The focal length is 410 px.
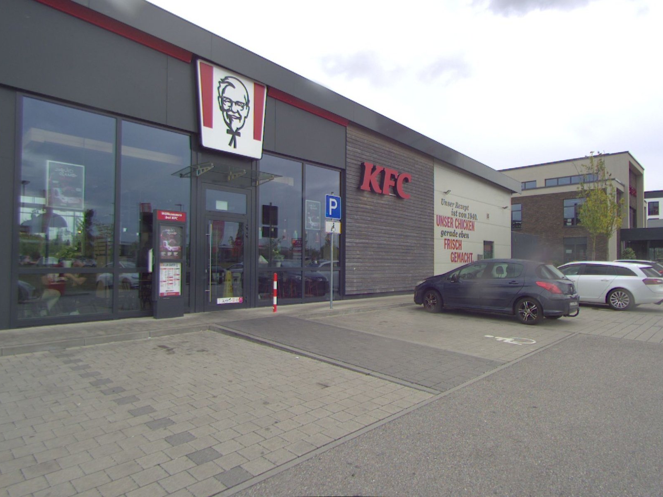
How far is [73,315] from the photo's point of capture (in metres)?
8.01

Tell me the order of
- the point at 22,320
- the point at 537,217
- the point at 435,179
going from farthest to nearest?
1. the point at 537,217
2. the point at 435,179
3. the point at 22,320

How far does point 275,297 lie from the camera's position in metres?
11.4

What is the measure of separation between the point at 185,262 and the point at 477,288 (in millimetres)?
7116

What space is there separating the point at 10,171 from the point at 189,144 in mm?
3431

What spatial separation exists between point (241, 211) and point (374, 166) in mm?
5475

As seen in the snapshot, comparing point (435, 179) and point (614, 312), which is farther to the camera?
point (435, 179)

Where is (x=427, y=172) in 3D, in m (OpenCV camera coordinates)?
(4.02, -3.03, 16.92)

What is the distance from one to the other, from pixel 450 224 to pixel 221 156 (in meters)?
11.6

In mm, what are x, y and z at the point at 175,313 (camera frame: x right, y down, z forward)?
(-3317, 1325, 8773)

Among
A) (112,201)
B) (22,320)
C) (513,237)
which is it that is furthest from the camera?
(513,237)

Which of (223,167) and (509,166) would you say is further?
(509,166)

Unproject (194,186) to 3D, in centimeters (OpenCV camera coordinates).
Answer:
(-324, -140, 977)

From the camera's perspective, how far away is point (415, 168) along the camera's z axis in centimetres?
1644

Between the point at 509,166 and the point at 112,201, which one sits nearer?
the point at 112,201

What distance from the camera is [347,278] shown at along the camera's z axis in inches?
525

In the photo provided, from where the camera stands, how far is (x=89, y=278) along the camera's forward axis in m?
38.3

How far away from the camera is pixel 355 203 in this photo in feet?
44.9

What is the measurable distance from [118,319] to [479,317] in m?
7.83

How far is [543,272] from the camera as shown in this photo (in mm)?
9276

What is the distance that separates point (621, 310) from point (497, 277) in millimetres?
4672

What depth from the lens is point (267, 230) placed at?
12929 mm

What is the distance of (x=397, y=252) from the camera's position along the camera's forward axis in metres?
15.4
